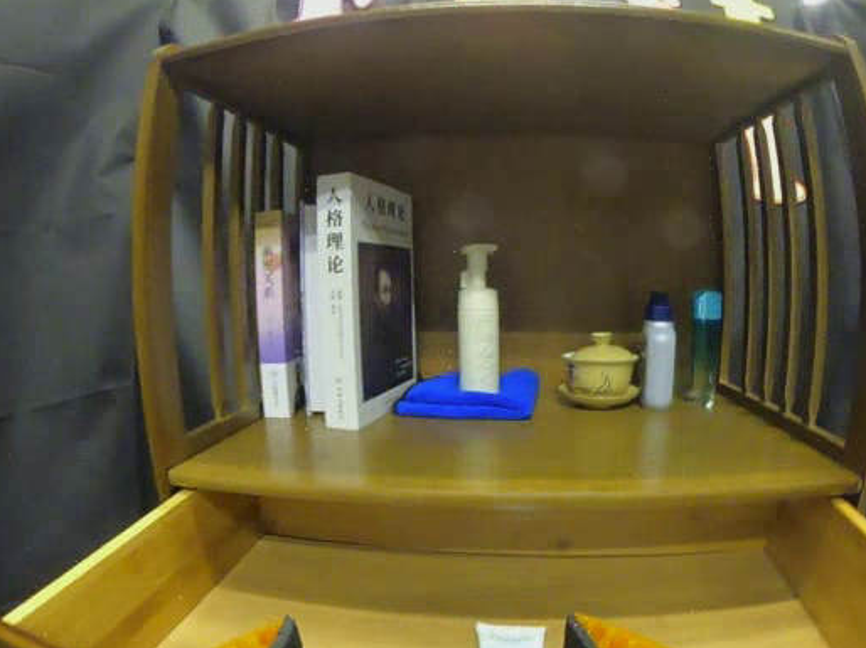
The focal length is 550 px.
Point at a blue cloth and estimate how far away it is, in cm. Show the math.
Location: (432, 399)
Edges: (405, 394), (536, 394)
Apparent size = 536 - 405 = 131 px
True size ~ 13.5 cm
Distance = focal length * true size / apparent size = 550 * 13.5 / 131 = 56.7 cm
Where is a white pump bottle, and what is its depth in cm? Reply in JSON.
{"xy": [475, 298], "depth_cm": 57.8}
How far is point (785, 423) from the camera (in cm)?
43.7
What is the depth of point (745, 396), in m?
0.534
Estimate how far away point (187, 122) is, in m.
0.953
